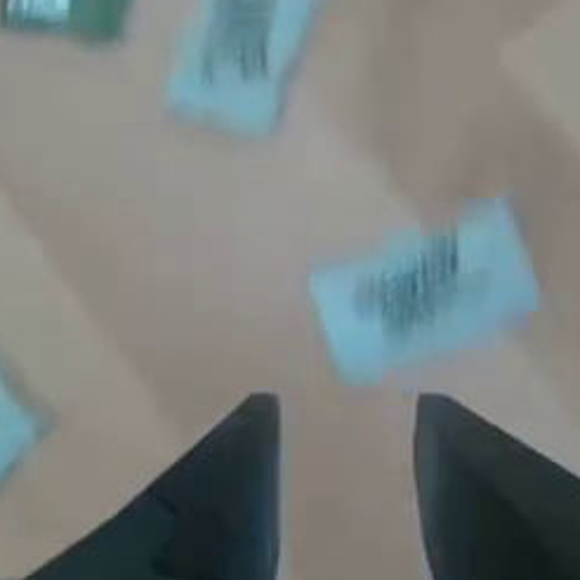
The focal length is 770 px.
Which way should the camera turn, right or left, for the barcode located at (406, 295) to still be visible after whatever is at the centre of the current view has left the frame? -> right
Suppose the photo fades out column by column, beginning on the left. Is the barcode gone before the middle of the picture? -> no
